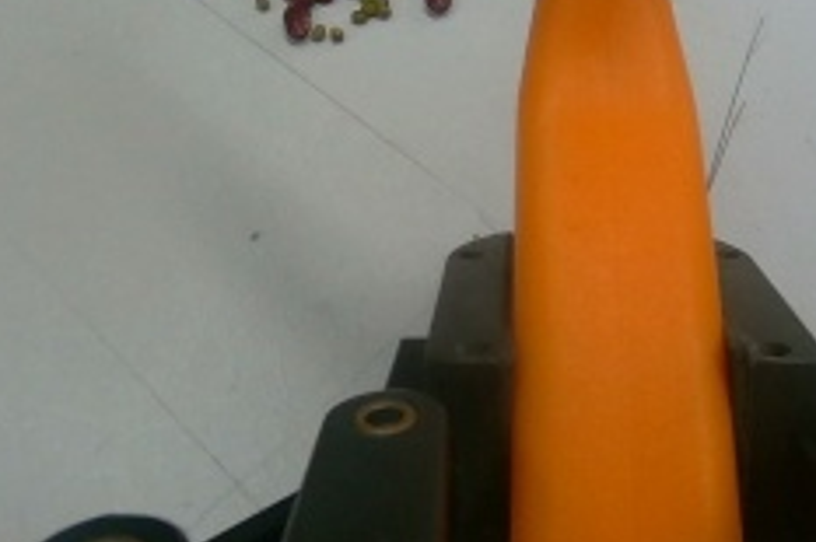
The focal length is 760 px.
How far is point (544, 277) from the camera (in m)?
0.087
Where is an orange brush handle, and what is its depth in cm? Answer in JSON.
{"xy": [625, 536], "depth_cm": 7.2}
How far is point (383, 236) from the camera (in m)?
0.208
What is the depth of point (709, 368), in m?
0.081
